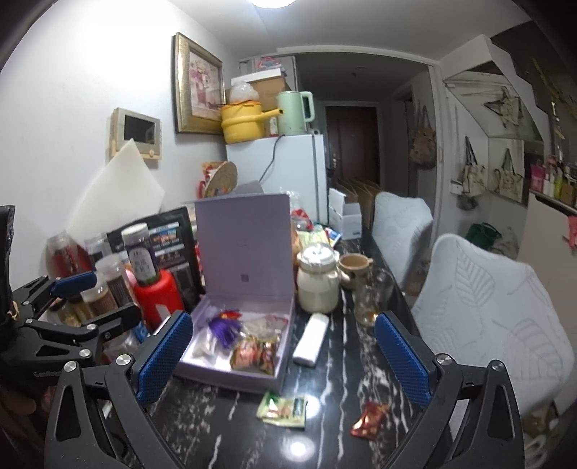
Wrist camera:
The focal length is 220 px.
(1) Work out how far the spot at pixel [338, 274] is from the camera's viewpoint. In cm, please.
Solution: 47.4
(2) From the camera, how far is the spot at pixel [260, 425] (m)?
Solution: 0.261
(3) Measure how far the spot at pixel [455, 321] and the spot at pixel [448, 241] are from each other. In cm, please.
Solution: 17.4
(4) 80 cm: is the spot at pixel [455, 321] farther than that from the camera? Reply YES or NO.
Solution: NO
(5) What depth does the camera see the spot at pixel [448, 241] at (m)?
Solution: 0.394
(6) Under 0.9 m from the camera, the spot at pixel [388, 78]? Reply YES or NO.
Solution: NO
